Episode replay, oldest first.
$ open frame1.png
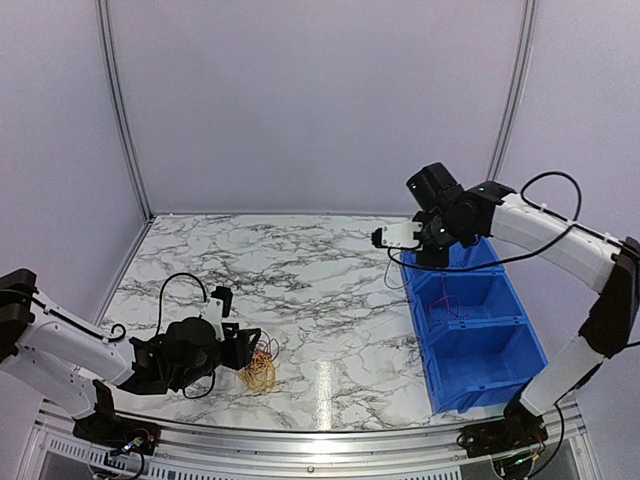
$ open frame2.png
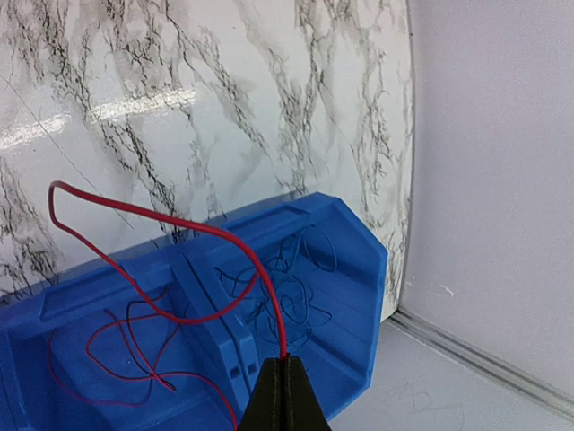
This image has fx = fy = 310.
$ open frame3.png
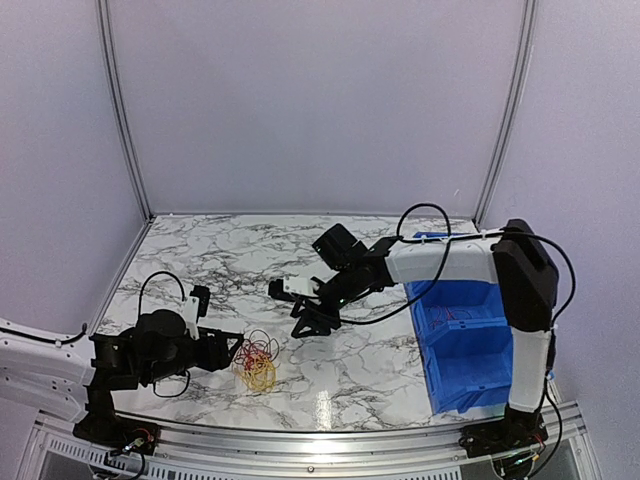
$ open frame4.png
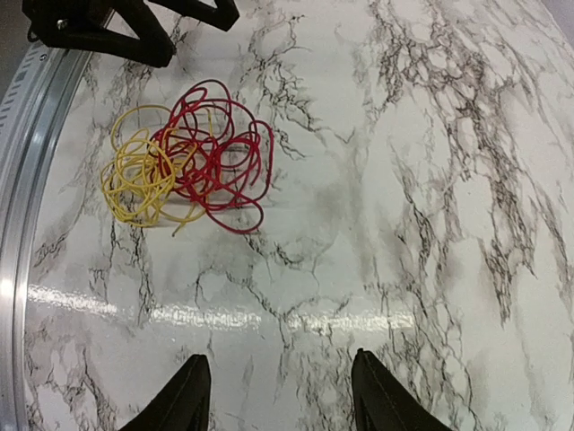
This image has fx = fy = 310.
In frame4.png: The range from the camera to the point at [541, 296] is 19.3 cm.
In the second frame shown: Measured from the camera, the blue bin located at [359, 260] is 27.4 cm away.
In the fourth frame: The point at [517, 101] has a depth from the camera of 25.3 cm.
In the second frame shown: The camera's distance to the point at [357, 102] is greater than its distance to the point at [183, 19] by 14.0 cm.
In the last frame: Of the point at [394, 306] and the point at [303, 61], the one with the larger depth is the point at [303, 61].
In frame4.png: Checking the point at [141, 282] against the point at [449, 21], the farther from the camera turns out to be the point at [449, 21].
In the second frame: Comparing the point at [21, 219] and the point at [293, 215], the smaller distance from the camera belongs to the point at [21, 219].
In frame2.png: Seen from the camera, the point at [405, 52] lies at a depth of 38.3 cm.
